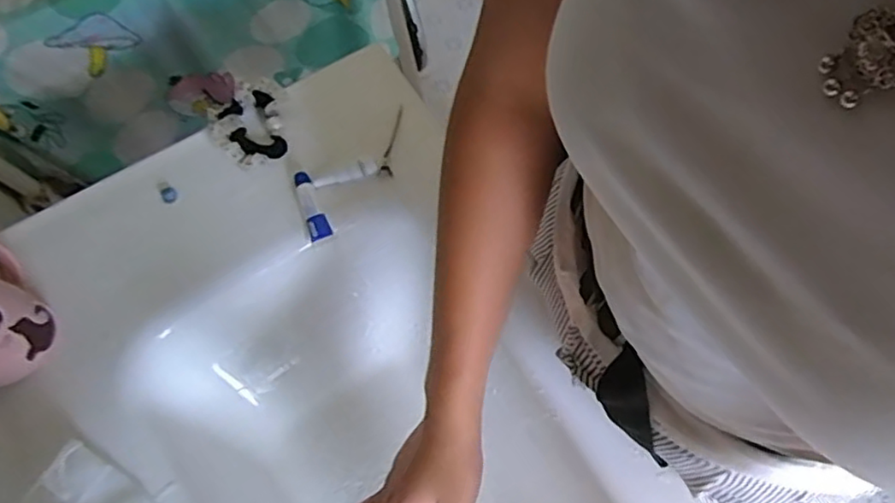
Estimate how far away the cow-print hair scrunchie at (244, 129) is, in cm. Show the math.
Endpoints: (247, 82), (247, 166)
Actual size ~ 8.2 cm
Size in pixels = 166 - 82 = 84 px
Focal length ~ 630 px
Depth = focal length * actual size / size in pixels = 630 * 8.2 / 84 = 61.5 cm
